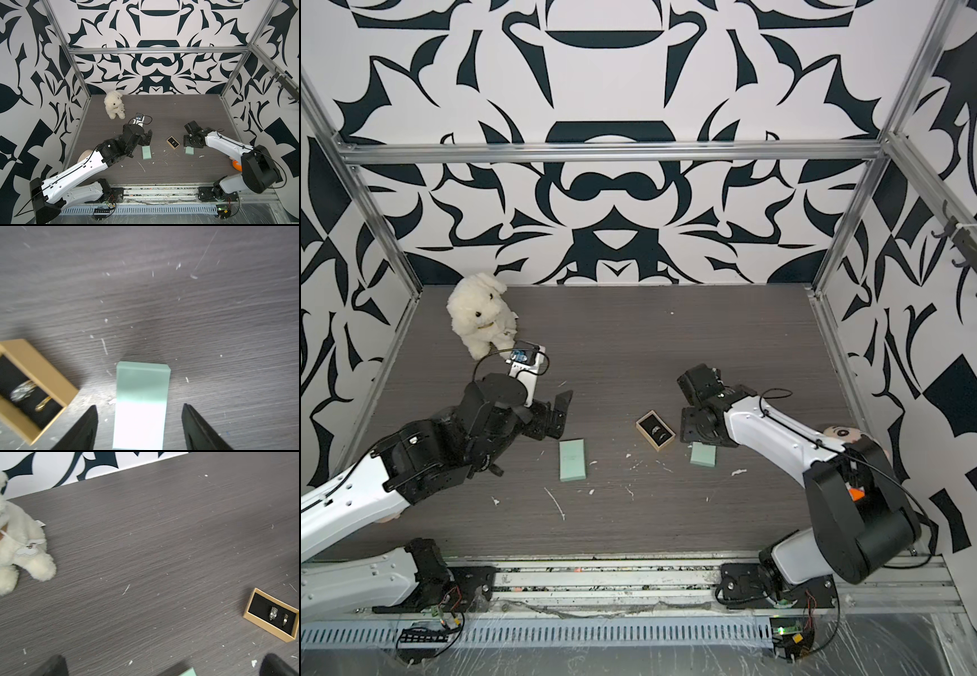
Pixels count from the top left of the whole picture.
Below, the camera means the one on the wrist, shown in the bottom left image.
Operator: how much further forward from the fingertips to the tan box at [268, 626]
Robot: Looks like 7.1 inches.
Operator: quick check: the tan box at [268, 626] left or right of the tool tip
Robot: Looks like right.
